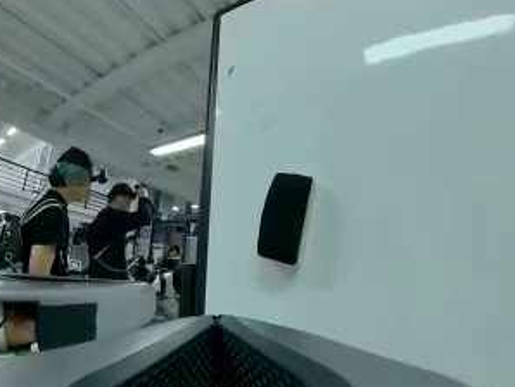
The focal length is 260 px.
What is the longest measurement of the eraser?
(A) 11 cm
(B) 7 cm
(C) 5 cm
A
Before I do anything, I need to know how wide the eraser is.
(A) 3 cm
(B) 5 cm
B
